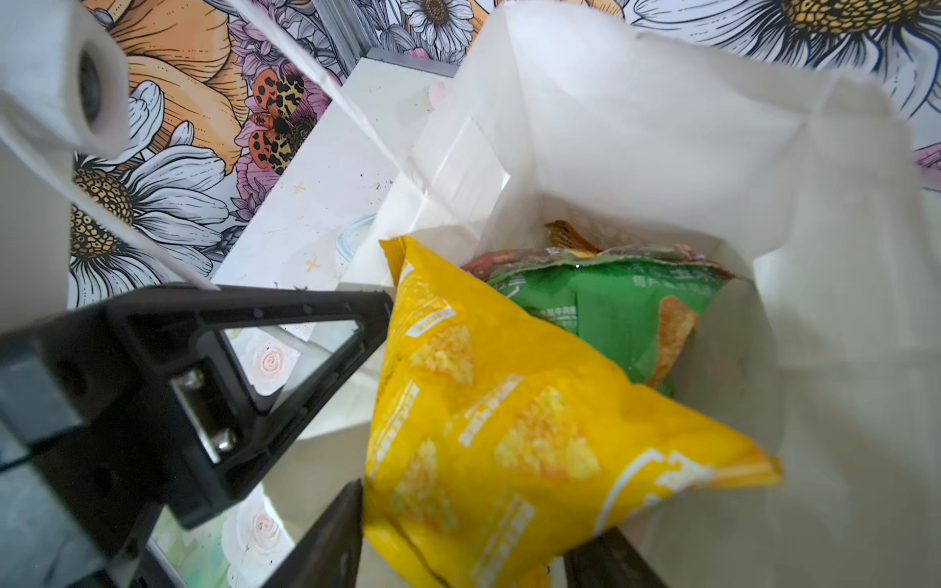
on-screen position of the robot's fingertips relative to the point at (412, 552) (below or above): above
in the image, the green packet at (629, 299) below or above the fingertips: above
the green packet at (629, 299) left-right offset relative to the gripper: 0.071 meters to the right
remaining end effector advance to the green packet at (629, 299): 0.061 meters
